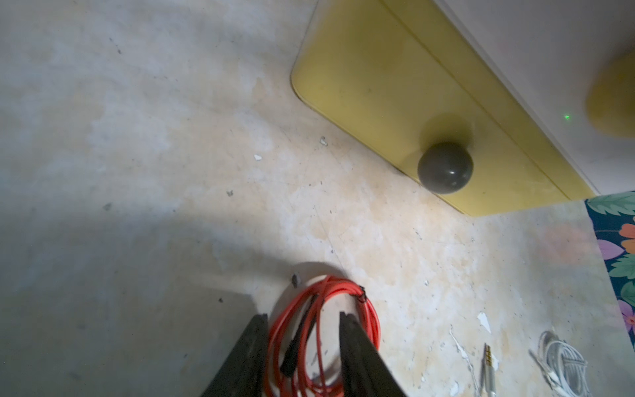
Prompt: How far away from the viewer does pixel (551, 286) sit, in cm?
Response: The depth is 26.3 centimetres.

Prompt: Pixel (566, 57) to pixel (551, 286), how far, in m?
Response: Around 0.305 metres.

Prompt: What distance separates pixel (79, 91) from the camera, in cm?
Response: 8.7 centimetres from the camera.

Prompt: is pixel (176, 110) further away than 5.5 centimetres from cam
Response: Yes

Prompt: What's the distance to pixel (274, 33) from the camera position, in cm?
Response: 14.3 centimetres or so.

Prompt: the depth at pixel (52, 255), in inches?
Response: Its depth is about 2.9 inches.

